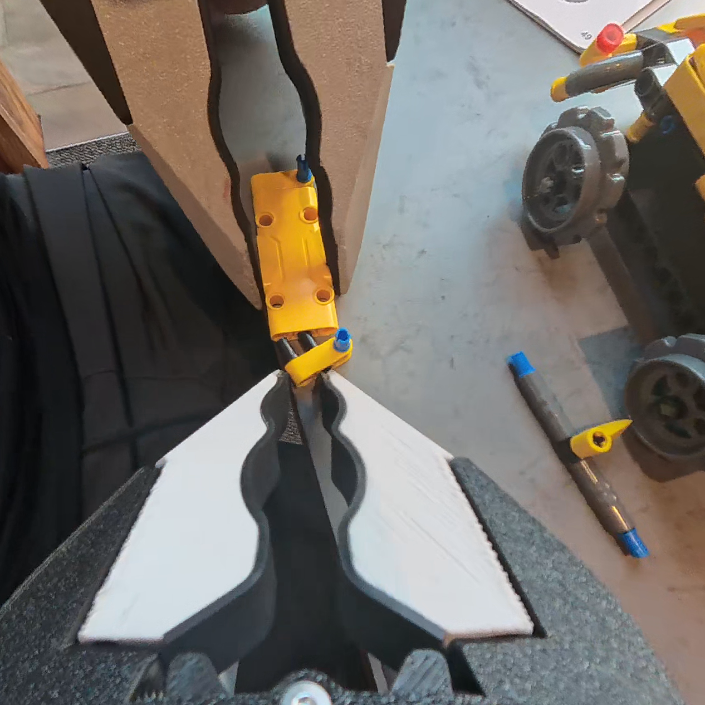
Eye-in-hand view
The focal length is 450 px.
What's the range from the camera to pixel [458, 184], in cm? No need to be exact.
19 centimetres

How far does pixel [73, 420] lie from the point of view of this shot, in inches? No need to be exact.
8 inches

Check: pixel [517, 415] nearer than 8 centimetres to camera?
Nope

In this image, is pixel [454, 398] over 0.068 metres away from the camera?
Yep

